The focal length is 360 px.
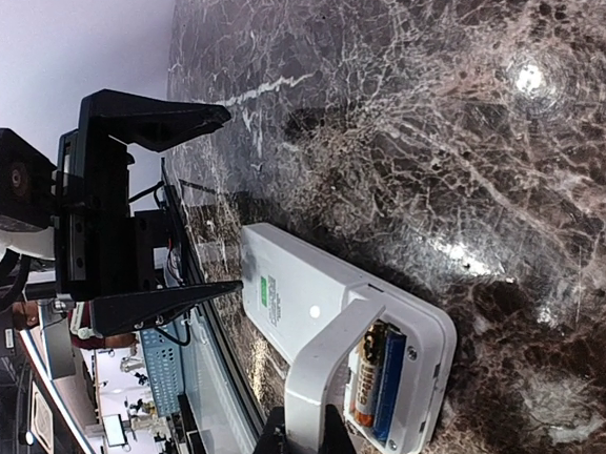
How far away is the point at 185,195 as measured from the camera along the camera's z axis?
45.7cm

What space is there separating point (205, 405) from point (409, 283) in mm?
510

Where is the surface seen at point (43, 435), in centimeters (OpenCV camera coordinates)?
(-347.9, 276.1, 338.0)

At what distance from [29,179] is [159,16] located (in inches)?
21.96

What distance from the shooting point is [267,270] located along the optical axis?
0.542 feet

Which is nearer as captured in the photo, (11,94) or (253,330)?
(253,330)

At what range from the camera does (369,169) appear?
0.121 meters

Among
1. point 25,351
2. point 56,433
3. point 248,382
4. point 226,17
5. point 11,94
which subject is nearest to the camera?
point 226,17

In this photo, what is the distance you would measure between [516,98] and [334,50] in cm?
8.3

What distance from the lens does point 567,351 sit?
0.202 ft

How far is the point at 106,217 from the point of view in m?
0.197

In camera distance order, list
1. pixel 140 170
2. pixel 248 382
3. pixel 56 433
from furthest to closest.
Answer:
pixel 56 433 > pixel 140 170 > pixel 248 382

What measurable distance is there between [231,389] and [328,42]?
32.5 cm

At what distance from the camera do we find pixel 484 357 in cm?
8.3

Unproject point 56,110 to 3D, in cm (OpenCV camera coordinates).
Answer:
(-46.4, -22.2, 54.7)

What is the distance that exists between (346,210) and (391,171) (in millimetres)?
30

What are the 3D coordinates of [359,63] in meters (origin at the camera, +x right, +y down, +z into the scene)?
(0.020, -0.058, 0.119)

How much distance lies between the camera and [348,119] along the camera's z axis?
0.129 meters

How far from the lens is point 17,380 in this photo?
366.6cm

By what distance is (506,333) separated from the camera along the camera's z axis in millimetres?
77

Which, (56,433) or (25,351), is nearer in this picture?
(56,433)

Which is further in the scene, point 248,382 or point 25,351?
point 25,351

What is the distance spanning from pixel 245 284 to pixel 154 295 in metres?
0.051
